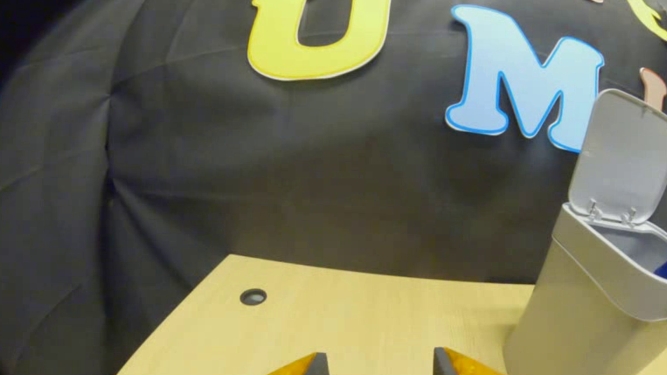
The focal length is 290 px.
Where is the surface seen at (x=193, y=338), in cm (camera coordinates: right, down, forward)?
(-25.9, 27.6, 37.6)

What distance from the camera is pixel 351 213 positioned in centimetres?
57.2

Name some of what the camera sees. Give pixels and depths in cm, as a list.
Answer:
- pale wood-grain bench [363, 323]: 43.8 cm
- black cloth wall [186, 175]: 64.5 cm

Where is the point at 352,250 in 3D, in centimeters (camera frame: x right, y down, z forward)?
(4.0, 15.4, 59.0)

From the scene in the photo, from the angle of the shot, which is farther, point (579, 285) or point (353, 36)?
point (353, 36)

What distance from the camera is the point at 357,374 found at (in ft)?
1.057

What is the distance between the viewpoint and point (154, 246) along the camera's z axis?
0.737 meters

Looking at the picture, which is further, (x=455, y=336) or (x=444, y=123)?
(x=444, y=123)

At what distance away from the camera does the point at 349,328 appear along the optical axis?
42.7 centimetres

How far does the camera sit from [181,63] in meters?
0.585

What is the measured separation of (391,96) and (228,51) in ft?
1.306

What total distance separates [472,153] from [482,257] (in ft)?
0.837

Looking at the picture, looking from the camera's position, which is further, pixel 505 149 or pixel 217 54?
pixel 217 54

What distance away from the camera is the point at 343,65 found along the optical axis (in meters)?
0.505

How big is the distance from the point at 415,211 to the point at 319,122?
0.279 m

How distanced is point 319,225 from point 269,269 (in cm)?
17.3

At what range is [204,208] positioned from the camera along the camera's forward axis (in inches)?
25.88

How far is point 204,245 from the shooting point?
686mm
